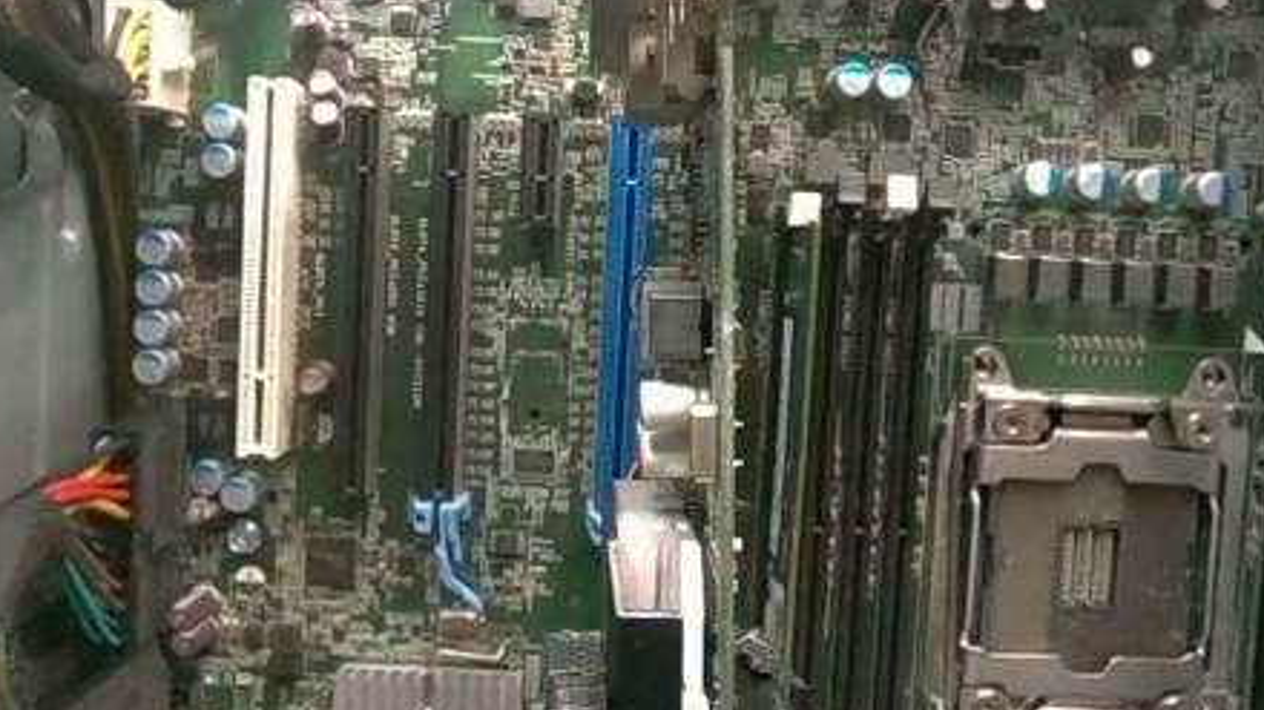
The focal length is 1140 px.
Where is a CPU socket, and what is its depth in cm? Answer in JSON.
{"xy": [1087, 510], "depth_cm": 27.1}
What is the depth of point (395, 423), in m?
0.269
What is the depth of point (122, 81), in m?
0.224
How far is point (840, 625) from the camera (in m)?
0.270
